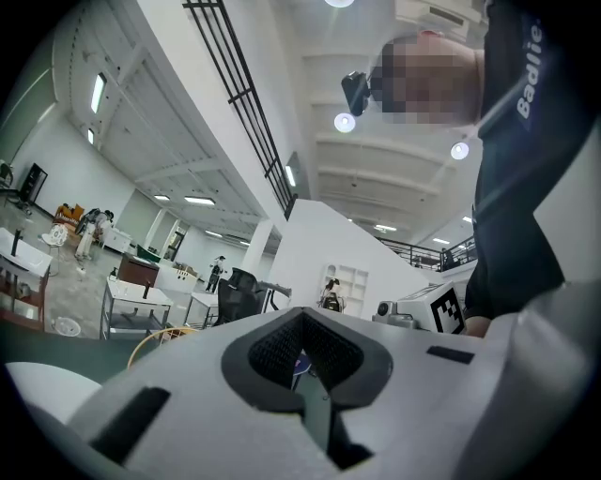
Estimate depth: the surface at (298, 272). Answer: Approx. 3.26 m
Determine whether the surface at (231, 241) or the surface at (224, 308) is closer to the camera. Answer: The surface at (224, 308)
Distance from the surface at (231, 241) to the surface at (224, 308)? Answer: Approx. 5.03 m
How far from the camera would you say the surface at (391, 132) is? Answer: Approx. 3.27 m
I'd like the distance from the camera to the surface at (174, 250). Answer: Approx. 5.33 m
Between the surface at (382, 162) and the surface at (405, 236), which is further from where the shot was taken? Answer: The surface at (405, 236)
